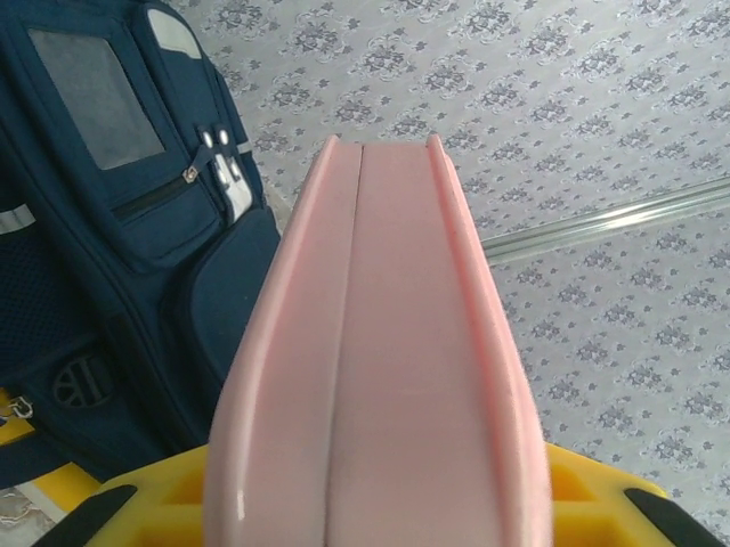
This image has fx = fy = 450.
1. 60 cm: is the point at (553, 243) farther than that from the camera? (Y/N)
Y
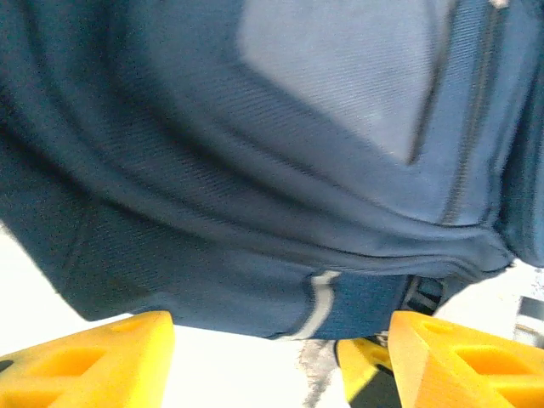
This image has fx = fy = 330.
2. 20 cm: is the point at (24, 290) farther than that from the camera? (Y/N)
N
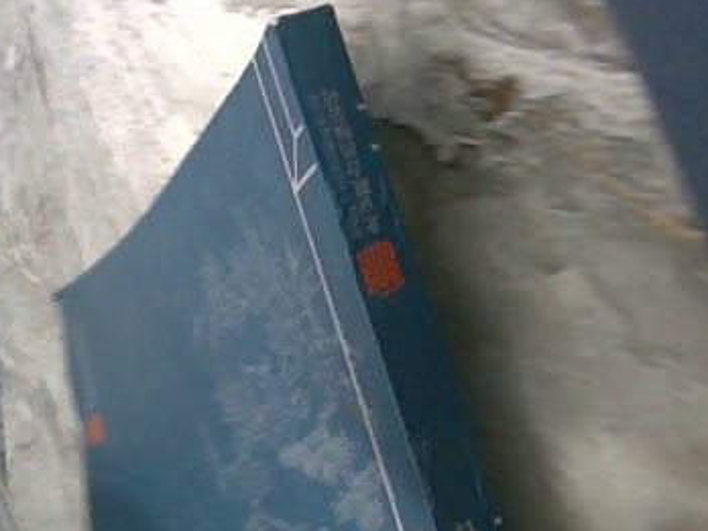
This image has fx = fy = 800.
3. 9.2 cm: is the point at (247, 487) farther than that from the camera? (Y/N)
Y
